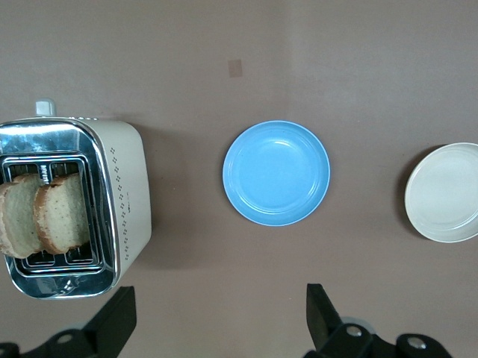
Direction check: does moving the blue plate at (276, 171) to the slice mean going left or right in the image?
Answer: left
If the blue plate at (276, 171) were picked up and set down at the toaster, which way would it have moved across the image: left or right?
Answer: left
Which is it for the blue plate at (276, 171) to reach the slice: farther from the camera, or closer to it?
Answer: closer
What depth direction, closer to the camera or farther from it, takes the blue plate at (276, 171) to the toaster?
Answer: closer
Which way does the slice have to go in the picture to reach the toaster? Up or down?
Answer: up
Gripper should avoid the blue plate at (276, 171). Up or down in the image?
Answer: down
